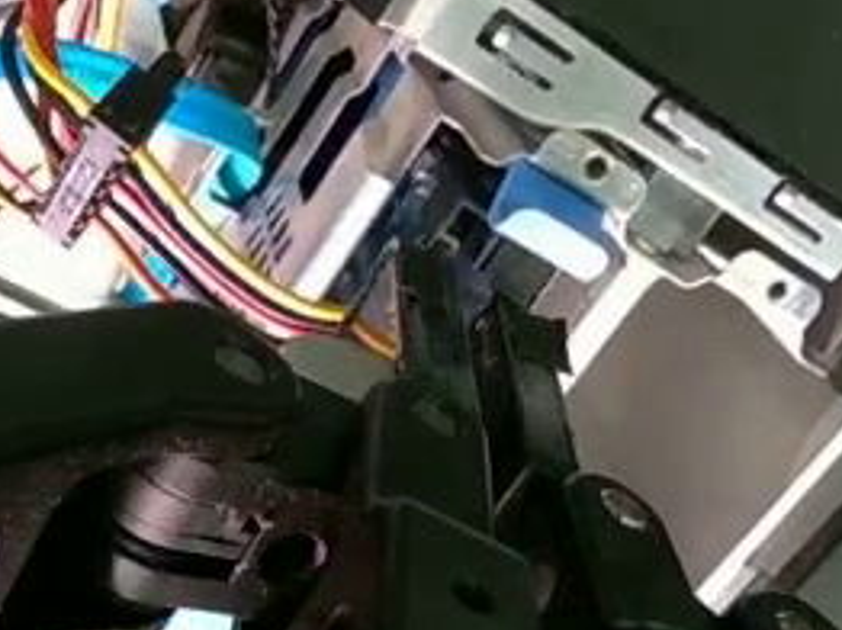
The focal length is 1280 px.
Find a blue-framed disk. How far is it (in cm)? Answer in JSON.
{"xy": [554, 197], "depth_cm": 17.5}
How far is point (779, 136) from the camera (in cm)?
16.0
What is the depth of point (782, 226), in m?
0.173
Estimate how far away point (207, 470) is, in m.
0.109
